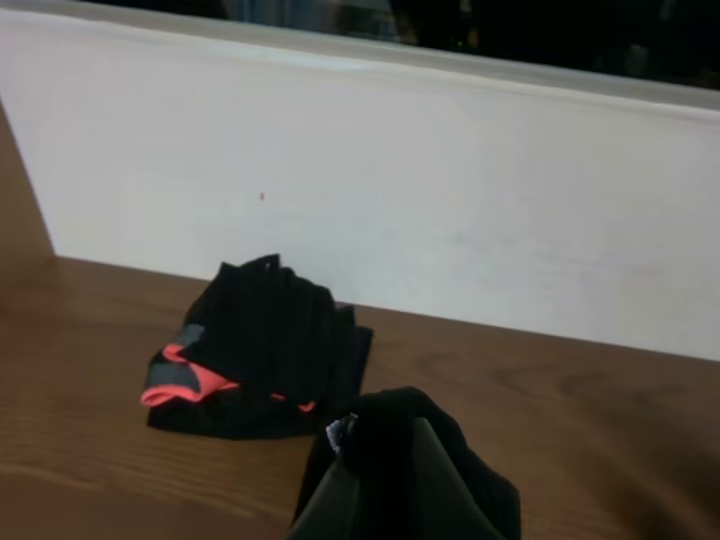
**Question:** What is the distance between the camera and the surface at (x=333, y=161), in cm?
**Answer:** 64 cm

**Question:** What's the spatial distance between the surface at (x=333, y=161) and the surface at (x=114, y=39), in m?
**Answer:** 0.30 m

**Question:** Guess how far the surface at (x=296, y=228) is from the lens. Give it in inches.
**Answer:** 28 in

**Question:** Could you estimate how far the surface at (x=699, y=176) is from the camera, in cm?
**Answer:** 57 cm

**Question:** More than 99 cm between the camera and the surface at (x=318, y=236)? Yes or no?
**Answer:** No

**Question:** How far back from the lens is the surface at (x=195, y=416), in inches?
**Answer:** 22 in

